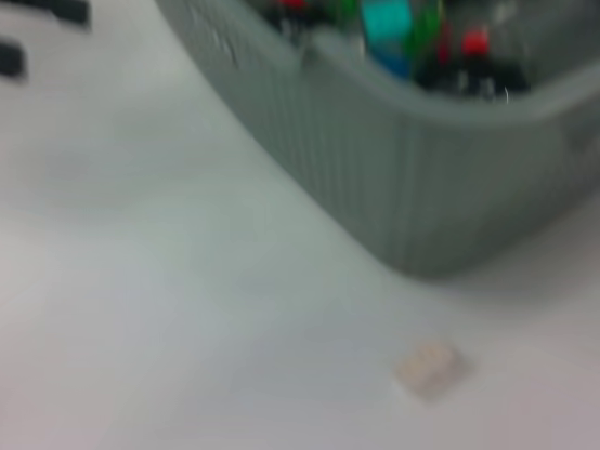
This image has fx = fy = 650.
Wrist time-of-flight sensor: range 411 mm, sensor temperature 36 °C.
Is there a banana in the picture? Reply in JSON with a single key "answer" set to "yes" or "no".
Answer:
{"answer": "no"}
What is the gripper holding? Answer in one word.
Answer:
Nothing
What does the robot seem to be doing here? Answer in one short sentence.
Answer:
It seems to be sorting small pieces into or out of a grey bin.
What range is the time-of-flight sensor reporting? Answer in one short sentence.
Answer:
The time-of-flight sensor reports a range of 411 mm.
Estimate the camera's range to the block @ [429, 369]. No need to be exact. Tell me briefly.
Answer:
The camera is separated from the block @ [429, 369] by 37 centimetres.
